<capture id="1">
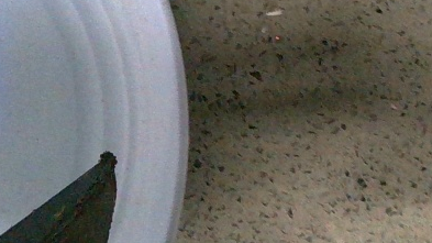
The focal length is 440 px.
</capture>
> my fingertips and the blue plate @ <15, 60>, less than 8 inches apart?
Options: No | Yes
Yes
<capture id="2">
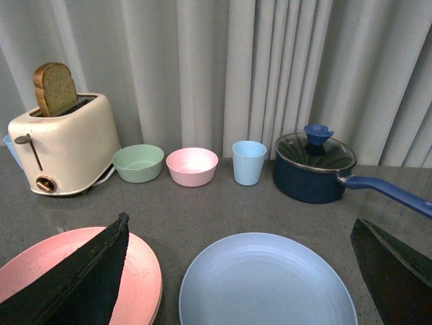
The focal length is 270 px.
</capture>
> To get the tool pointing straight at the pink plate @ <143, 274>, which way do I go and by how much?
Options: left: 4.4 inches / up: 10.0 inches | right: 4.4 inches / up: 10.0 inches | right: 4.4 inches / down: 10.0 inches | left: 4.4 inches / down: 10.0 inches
left: 4.4 inches / down: 10.0 inches
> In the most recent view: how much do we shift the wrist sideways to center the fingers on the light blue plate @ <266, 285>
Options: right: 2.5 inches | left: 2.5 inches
right: 2.5 inches
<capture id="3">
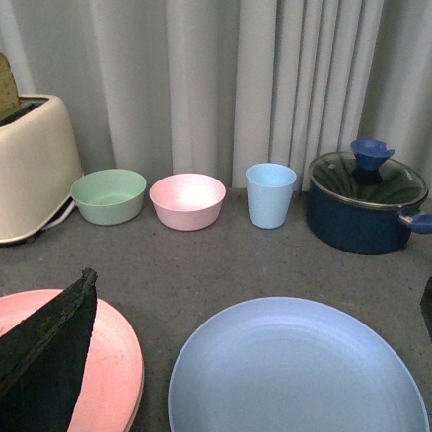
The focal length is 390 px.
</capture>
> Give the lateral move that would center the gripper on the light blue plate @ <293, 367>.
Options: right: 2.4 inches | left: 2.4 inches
right: 2.4 inches
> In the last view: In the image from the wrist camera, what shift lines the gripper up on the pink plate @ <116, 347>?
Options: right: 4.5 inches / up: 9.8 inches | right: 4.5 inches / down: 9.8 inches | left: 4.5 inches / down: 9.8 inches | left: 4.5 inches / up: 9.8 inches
left: 4.5 inches / down: 9.8 inches
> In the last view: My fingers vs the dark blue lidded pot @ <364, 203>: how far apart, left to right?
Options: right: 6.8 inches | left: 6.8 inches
right: 6.8 inches
